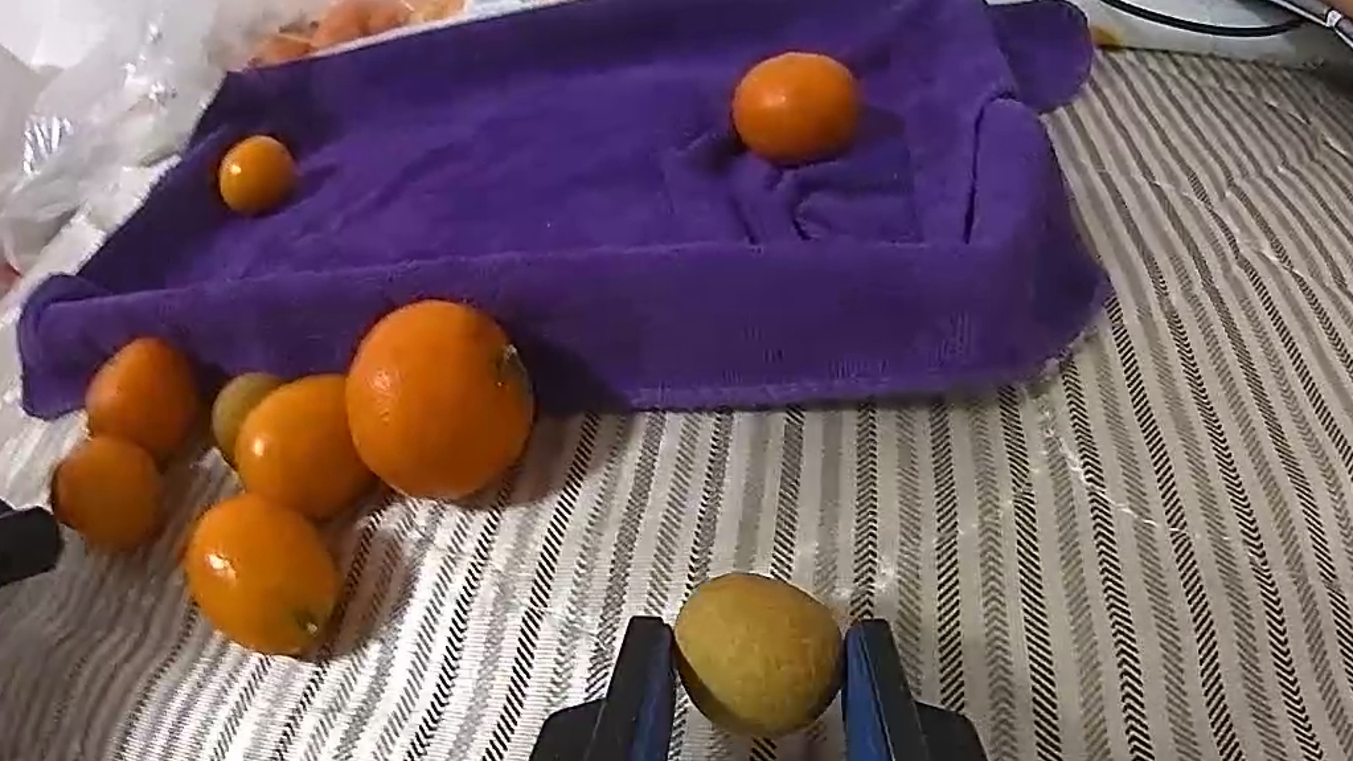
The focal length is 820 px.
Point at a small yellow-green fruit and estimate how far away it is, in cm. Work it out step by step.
Pixel: (757, 655)
Edge pixels: (758, 575), (758, 737)
Apparent size = 737 - 575 = 162 px
Actual size ≈ 2.3 cm
Depth = focal length * actual size / apparent size = 820 * 2.3 / 162 = 11.6 cm
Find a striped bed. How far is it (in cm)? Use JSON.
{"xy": [1339, 596], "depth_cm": 12.8}
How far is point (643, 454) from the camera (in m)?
0.177
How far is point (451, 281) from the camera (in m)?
0.172
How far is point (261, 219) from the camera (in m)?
0.290
